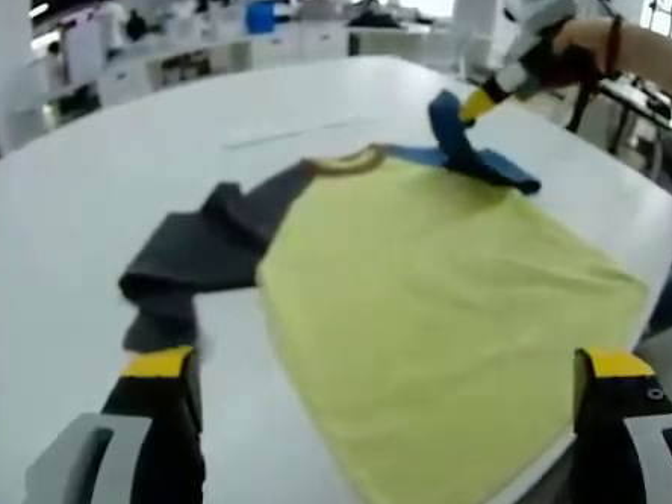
Q: What's the distance from my viewpoint to the point at [571, 436] (centimetres)? Tell me briefly.
A: Somewhere near 16.4 centimetres.
Q: How do the dark grey sleeve at [200, 248] and the shirt at [448, 317] compare, which is closer to the camera? Tell me briefly.
A: That's the shirt.
Q: Tell me whether the point at [518, 401] is closer to the camera than the point at [136, 96]. (yes/no)
A: yes
Q: Which one is more distant from the lens: the point at [158, 232] or the point at [180, 298]? Tell me briefly.
A: The point at [158, 232] is more distant.
Q: Work out whether the point at [271, 127] or the point at [628, 397] is the more distant one. Tell me briefly.
A: The point at [271, 127], it's more distant.
